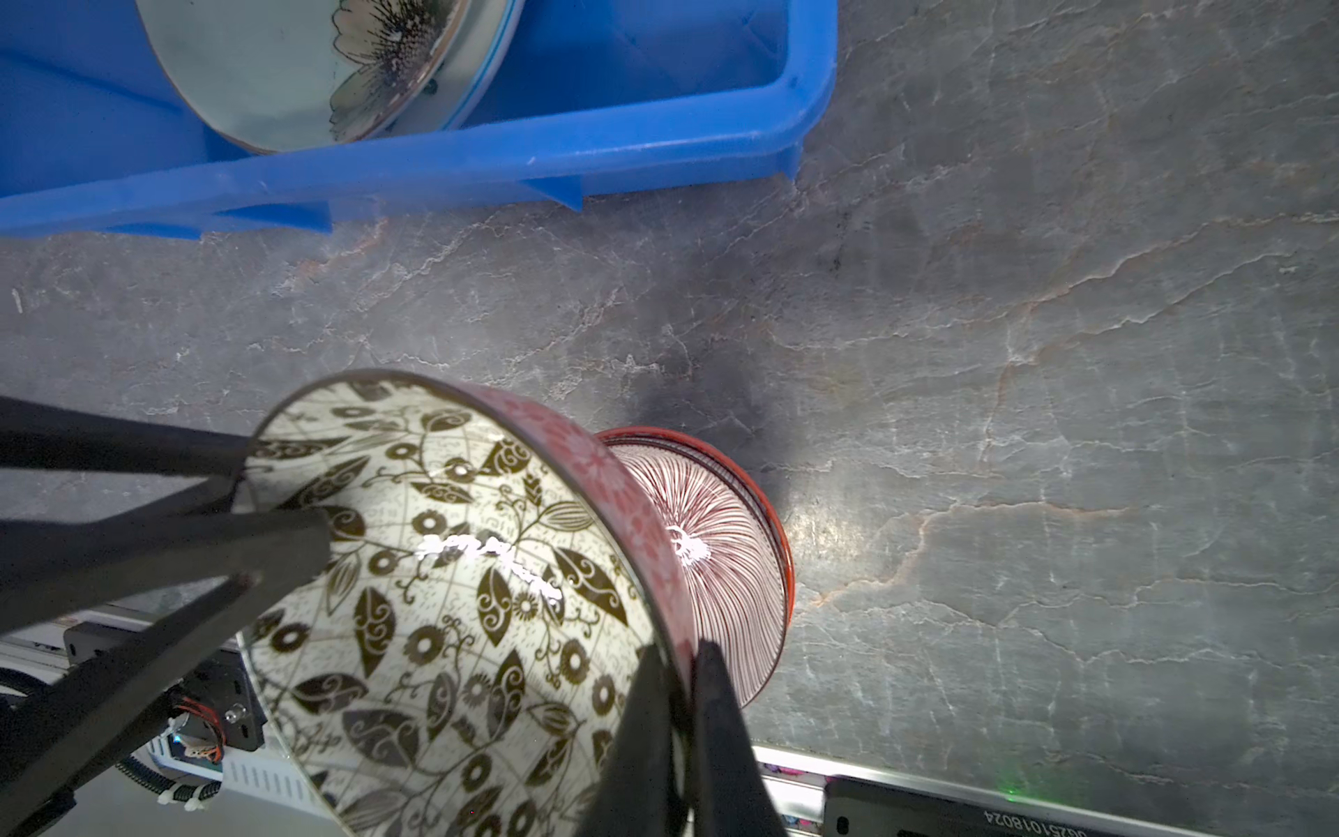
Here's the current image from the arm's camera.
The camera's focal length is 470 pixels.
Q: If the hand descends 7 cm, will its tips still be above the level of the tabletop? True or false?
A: True
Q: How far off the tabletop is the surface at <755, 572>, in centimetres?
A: 7.3 cm
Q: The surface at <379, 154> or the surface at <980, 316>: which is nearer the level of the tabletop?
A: The surface at <980, 316>
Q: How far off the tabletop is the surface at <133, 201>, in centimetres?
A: 9.8 cm
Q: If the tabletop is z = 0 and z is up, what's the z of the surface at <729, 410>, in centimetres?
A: 0.0 cm
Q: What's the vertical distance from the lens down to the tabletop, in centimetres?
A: 23.2 cm
